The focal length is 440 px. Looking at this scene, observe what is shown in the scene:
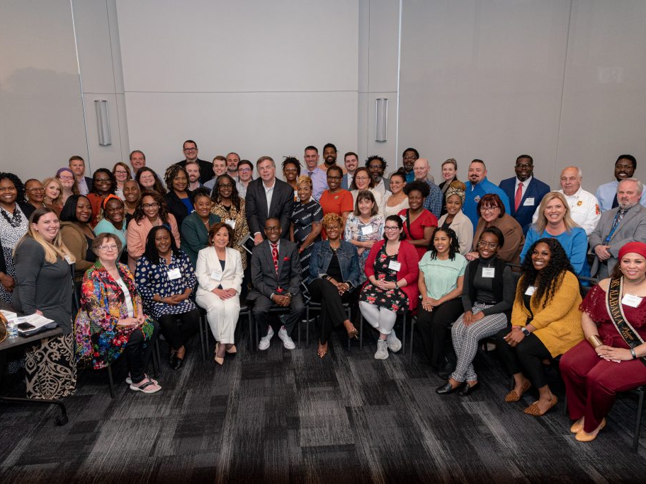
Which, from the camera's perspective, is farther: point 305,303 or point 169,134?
point 169,134

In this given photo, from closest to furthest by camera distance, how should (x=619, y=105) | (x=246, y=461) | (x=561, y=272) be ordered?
1. (x=246, y=461)
2. (x=561, y=272)
3. (x=619, y=105)

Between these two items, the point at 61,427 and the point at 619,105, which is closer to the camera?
the point at 61,427

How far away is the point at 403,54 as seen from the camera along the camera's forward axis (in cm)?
712

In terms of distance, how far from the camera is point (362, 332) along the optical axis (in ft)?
14.0

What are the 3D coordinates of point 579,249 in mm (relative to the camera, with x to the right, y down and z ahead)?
(2121, 62, 3632)

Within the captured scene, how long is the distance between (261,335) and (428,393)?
1.71 metres

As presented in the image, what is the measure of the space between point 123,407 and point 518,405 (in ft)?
9.66

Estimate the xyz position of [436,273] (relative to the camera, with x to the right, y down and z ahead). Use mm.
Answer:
(999, 277, 3857)

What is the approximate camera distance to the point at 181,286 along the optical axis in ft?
12.7

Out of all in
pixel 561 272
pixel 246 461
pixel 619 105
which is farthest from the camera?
pixel 619 105

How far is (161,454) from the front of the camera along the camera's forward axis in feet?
9.06

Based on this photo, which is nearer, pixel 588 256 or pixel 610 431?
pixel 610 431

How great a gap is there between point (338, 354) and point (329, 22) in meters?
5.20

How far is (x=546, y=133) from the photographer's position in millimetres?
6842

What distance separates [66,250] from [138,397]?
4.12 ft

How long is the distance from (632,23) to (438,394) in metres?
6.03

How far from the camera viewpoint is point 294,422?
3.08m

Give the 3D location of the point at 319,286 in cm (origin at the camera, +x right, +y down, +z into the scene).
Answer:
(-4, 42, 414)

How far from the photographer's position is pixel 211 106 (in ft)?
22.7

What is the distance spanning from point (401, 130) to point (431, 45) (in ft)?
4.52

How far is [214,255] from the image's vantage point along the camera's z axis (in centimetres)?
407

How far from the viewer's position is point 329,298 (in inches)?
158
